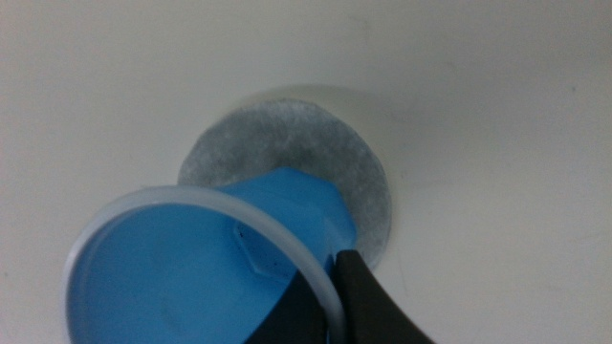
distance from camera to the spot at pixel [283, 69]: 7in
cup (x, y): [191, 277]
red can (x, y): can't see any red can
